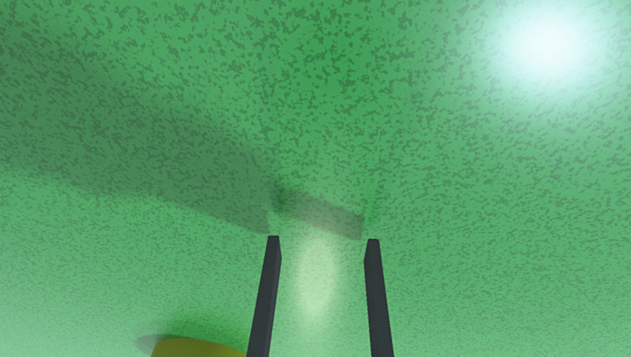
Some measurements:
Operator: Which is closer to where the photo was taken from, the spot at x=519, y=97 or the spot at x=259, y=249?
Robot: spot at x=519, y=97
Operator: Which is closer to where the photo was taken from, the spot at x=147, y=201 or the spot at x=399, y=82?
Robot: spot at x=399, y=82
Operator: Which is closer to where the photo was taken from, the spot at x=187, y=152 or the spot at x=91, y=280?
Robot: spot at x=187, y=152
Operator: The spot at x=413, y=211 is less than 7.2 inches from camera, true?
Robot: Yes.
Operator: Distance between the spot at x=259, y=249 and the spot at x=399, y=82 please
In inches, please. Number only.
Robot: 3.4
